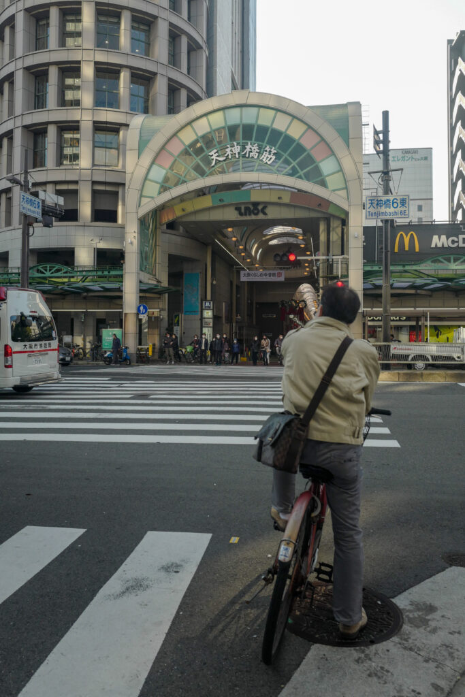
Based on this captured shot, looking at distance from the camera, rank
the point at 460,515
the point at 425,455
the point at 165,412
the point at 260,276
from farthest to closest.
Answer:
1. the point at 260,276
2. the point at 165,412
3. the point at 425,455
4. the point at 460,515

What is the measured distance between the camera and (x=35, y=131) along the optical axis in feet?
132

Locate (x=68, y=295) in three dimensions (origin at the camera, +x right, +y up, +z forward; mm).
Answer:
(-11536, 3710, 37094)

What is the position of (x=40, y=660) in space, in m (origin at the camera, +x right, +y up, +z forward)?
(-0.97, -1.58, 2.67)

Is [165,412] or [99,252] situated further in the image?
[99,252]

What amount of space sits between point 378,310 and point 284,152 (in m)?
11.2

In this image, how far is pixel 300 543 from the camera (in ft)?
9.31

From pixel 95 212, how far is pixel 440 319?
2520cm

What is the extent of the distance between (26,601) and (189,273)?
3665 centimetres

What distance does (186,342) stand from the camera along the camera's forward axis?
3841 cm

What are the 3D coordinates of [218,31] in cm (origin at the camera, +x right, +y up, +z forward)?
(-131, 3056, 5088)

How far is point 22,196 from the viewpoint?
2119cm

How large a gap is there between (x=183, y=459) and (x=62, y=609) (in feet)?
12.1

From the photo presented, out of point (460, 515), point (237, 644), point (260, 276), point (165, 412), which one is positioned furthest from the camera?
point (260, 276)

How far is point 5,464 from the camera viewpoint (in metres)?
6.58

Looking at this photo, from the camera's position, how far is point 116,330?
31531 mm

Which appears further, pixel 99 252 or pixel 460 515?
pixel 99 252

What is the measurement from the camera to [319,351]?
2848 millimetres

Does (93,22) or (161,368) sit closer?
(161,368)

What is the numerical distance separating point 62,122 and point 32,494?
39.2m

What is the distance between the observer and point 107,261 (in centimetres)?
3966

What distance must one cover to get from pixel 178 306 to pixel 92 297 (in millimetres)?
6622

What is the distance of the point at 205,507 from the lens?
16.5ft
